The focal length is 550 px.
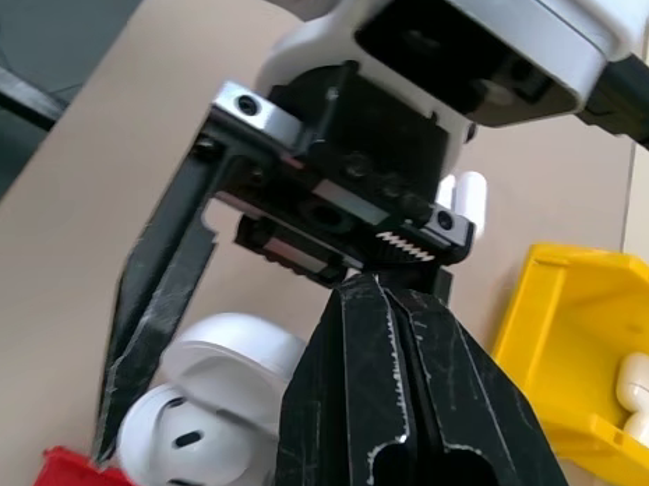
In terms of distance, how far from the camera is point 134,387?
11.5 cm

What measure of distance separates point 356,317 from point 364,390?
0.013m

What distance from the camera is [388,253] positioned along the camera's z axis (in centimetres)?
14.8

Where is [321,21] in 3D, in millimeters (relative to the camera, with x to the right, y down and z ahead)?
(-1, -54, 138)

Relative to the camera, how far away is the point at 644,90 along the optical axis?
0.397ft

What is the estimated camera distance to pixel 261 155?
127mm

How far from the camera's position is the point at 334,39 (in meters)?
0.130

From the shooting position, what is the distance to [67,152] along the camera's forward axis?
0.955 ft

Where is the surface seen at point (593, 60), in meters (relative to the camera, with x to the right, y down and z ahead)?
(0.049, -0.033, 0.099)

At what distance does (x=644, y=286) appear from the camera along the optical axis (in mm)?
308

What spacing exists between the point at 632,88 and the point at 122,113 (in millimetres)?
262

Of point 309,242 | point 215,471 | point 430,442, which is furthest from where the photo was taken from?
point 309,242

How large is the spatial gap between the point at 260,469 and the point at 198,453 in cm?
1.3

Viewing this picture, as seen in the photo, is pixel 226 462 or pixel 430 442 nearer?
pixel 430 442

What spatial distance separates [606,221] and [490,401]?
0.389 metres

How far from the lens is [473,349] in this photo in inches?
2.78

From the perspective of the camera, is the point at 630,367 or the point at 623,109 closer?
the point at 623,109

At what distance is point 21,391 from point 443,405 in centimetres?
24.4

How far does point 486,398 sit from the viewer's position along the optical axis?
6.4cm

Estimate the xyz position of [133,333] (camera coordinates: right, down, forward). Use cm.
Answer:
(-3.9, 1.9, 11.5)

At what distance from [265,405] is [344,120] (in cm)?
6.4

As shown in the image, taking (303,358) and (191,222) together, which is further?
(191,222)

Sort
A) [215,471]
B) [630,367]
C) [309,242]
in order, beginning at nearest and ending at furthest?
1. [215,471]
2. [309,242]
3. [630,367]
